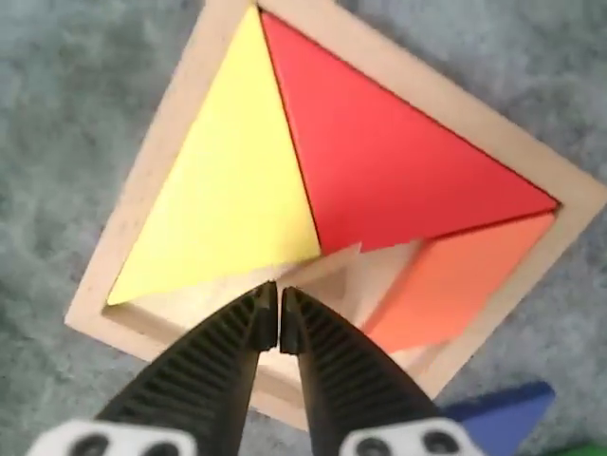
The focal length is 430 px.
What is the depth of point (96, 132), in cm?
13.0
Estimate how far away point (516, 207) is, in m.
0.123
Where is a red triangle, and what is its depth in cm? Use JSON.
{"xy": [391, 178], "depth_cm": 12.0}
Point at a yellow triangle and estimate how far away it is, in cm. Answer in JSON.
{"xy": [230, 213], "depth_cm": 12.6}
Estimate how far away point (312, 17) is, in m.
0.108
